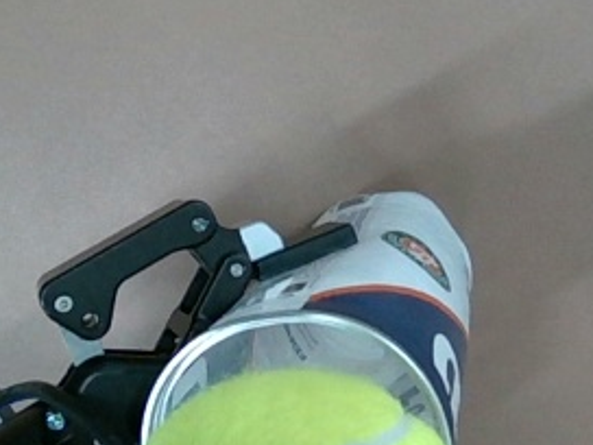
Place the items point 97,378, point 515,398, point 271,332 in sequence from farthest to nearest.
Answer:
point 515,398 → point 97,378 → point 271,332

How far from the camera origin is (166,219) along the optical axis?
0.26 meters

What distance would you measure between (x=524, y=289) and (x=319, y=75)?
0.14m

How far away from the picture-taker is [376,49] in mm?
379

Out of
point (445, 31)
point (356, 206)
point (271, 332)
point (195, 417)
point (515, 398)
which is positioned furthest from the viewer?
point (515, 398)

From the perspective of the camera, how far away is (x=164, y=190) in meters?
0.42

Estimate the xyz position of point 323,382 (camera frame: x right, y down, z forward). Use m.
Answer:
(0.005, 0.027, 0.141)

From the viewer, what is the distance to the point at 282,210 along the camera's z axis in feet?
1.34

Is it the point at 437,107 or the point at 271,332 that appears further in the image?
the point at 437,107

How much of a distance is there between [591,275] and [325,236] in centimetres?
17.5

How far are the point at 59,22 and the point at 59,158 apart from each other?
0.07 metres

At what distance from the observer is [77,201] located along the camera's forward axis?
43.7 centimetres

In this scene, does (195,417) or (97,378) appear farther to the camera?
(97,378)

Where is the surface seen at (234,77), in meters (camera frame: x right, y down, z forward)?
(-0.029, -0.068, 0.399)

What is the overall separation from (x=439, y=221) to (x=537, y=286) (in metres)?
0.08

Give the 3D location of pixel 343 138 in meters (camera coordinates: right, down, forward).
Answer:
(0.022, -0.039, 0.393)

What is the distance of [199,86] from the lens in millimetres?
405

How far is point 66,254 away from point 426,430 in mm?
339

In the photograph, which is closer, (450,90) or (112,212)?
(450,90)

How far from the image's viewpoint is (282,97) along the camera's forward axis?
1.298 ft

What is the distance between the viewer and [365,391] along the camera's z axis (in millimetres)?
140

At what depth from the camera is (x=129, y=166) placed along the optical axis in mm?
425

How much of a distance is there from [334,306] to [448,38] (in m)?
0.20
